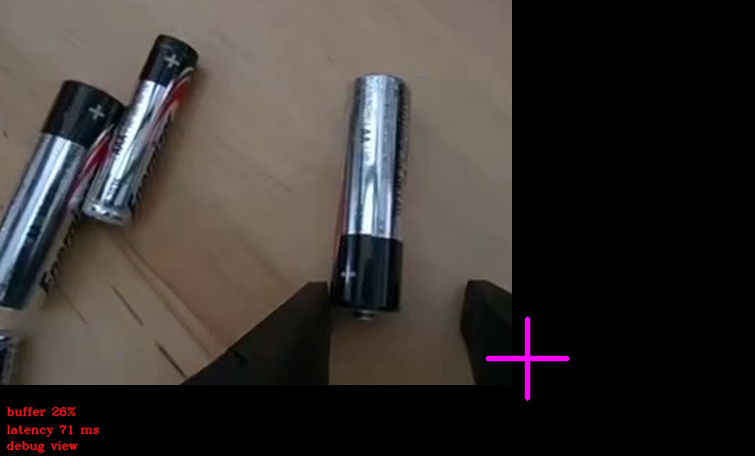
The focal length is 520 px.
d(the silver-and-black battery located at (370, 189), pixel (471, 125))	29 mm
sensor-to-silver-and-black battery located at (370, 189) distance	103 mm
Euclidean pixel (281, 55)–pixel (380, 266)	55 mm
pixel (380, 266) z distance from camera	99 mm
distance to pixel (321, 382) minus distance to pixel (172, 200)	-30 mm
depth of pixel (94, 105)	115 mm
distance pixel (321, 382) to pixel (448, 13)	87 mm
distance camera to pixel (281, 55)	122 mm
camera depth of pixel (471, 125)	110 mm
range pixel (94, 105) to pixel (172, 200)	25 mm
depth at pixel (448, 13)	117 mm
